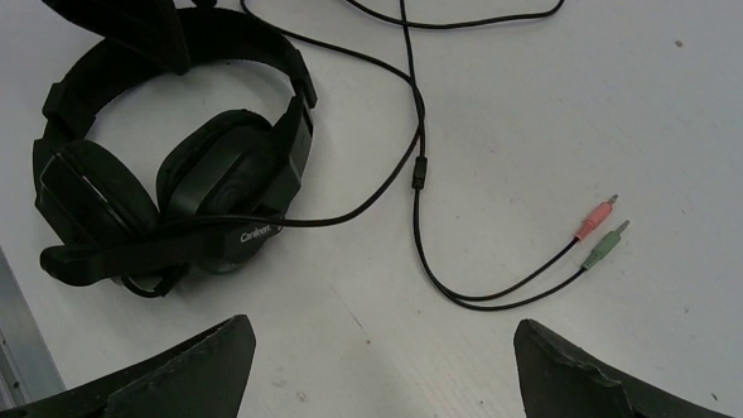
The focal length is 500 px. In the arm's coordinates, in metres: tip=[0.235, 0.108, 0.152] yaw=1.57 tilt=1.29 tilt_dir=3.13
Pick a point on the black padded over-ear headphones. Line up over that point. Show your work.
Black padded over-ear headphones: at (242, 164)
Where the gripper would land: (382, 403)
Error right in the picture ~ -0.076 m
Error up in the picture ~ 0.110 m
Picture right, in the arm's axes = (cos(yaw), sin(yaw)) = (cos(1.57), sin(1.57)) = (0.001, 1.000)
Picture up, in the arm's axes = (-sin(yaw), cos(yaw)) = (-1.000, 0.001)
Move = error right * picture right + error up * picture up = -0.076 * (0.001, 1.000) + 0.110 * (-1.000, 0.001) = (-0.110, -0.076) m
New position = tip + move = (0.235, 0.108) + (-0.110, -0.076) = (0.125, 0.032) m
Distance to move = sqrt((-0.110)**2 + (-0.076)**2) = 0.134 m
Lined up before the move (within 0.02 m)? 0.134 >= 0.02, so no
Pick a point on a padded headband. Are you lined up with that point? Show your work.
Padded headband: at (220, 34)
Where the gripper would land: (382, 403)
Error right in the picture ~ -0.119 m
Error up in the picture ~ 0.243 m
Picture right, in the arm's axes = (cos(yaw), sin(yaw)) = (cos(1.57), sin(1.57)) = (0.001, 1.000)
Picture up, in the arm's axes = (-sin(yaw), cos(yaw)) = (-1.000, 0.001)
Move = error right * picture right + error up * picture up = -0.119 * (0.001, 1.000) + 0.243 * (-1.000, 0.001) = (-0.243, -0.119) m
New position = tip + move = (0.235, 0.108) + (-0.243, -0.119) = (-0.008, -0.011) m
Distance to move = sqrt((-0.243)**2 + (-0.119)**2) = 0.271 m
Lined up (within 0.02 m)? 0.271 >= 0.02, so no
